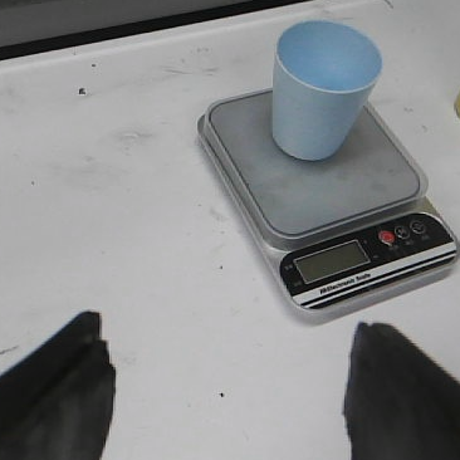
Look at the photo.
With the scale near (347, 230) as the reference, is the cup down or up on screen?
(a) down
(b) up
b
is the robot's gripper to the right of the cup?
(a) Yes
(b) No
b
State whether the gripper appears to the left or right of the scale near (347, 230) in the photo.
(a) left
(b) right
a
Would the gripper fingertips overshoot the scale near (347, 230) given a forward move of 10 centimetres?
(a) Yes
(b) No
b
